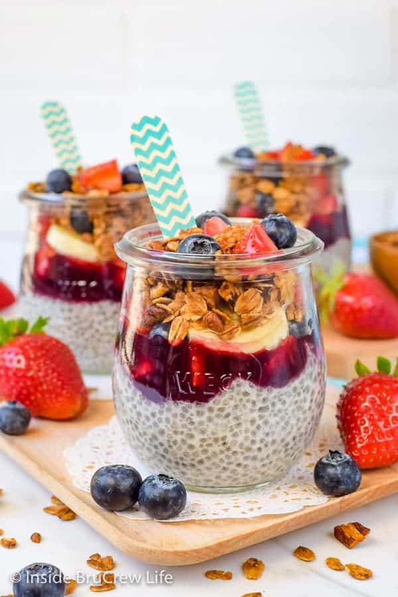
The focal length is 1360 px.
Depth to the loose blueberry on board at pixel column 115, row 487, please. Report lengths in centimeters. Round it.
44 centimeters

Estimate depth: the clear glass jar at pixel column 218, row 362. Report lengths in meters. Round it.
0.45 meters

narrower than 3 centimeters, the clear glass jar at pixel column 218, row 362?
no

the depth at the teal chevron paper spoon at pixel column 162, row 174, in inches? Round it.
19 inches

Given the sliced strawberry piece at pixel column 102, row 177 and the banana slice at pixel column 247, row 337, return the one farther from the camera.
the sliced strawberry piece

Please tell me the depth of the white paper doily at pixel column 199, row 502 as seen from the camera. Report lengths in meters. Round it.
0.46 meters

